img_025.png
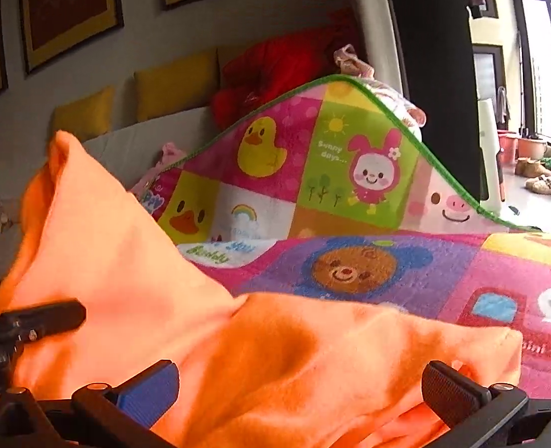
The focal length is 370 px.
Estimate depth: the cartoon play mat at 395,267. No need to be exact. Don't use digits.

Thirty-five centimetres

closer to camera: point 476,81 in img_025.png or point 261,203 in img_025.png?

Point 261,203 in img_025.png

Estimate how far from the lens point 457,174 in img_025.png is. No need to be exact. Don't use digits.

One hundred seventeen centimetres

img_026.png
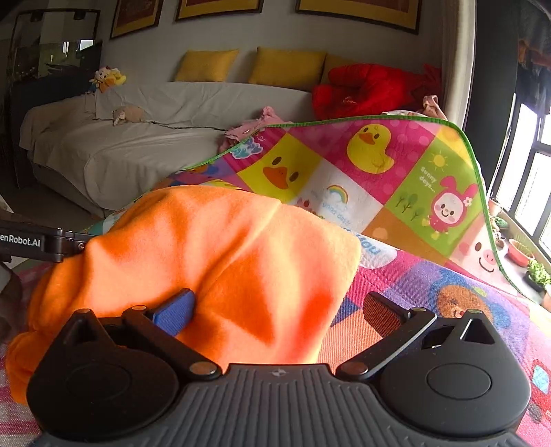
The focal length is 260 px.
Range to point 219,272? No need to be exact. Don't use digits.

Thirteen centimetres

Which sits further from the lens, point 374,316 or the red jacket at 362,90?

The red jacket at 362,90

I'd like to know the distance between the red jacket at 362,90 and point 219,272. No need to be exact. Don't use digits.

One hundred three centimetres

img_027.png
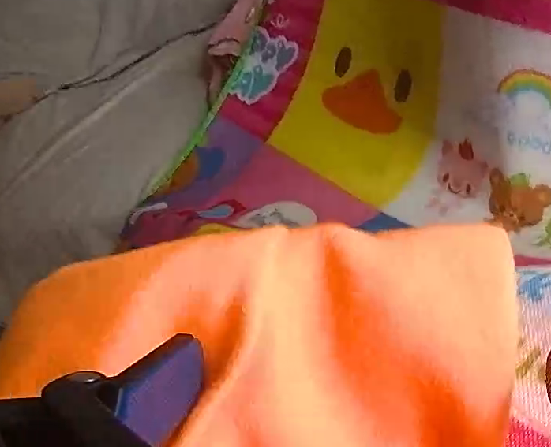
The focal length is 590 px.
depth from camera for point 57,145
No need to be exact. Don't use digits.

One hundred five centimetres

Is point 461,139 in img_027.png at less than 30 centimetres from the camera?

No

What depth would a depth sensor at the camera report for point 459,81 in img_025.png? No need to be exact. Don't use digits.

One hundred six centimetres

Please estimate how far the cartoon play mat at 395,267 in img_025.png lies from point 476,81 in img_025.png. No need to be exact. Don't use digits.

One hundred five centimetres

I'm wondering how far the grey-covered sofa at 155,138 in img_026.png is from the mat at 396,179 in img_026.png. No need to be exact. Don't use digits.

One hundred centimetres

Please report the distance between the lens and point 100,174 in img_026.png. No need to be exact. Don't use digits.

Eighty-nine centimetres

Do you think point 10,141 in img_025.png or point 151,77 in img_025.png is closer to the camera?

Point 151,77 in img_025.png

